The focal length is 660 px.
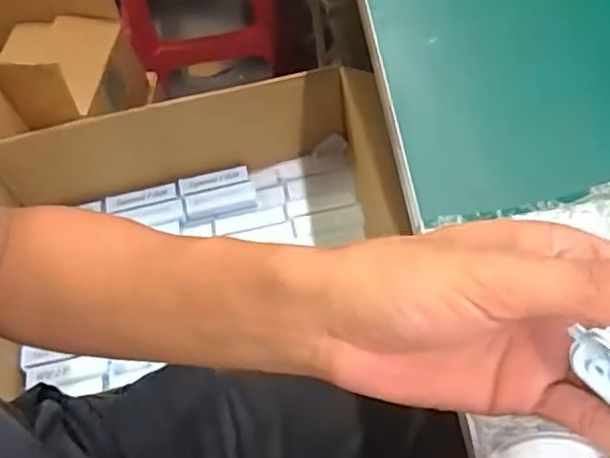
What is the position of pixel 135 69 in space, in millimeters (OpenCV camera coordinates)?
(-297, -281, 1151)

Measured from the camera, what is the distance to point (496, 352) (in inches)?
10.02

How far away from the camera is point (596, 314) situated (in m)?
0.206

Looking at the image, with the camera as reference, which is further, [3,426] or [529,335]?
[3,426]

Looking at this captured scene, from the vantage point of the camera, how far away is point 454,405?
0.851 feet

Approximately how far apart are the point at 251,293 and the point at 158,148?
691mm

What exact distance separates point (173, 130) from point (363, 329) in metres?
0.717

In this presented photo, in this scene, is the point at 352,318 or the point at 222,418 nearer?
the point at 352,318

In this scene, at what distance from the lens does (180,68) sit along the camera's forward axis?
1368mm

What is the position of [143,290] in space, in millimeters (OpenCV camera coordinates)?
(-76, 29, 320)

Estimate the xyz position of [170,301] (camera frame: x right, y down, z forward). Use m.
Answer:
(-0.061, 0.033, 0.309)

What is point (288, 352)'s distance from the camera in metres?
0.272

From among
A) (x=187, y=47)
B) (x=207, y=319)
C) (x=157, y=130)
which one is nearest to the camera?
(x=207, y=319)

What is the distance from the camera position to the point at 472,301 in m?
0.221

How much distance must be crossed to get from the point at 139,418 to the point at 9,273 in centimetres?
23.8

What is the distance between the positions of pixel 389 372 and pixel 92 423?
14.27 inches

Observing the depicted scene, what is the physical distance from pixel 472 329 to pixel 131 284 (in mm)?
171

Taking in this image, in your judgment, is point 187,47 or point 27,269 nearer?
point 27,269

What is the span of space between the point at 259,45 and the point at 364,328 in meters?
1.157

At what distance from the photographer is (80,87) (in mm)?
1168

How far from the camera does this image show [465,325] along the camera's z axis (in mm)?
224

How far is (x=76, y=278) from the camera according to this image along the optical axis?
0.340m

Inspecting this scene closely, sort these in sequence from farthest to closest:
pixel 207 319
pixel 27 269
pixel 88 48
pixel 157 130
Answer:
1. pixel 88 48
2. pixel 157 130
3. pixel 27 269
4. pixel 207 319
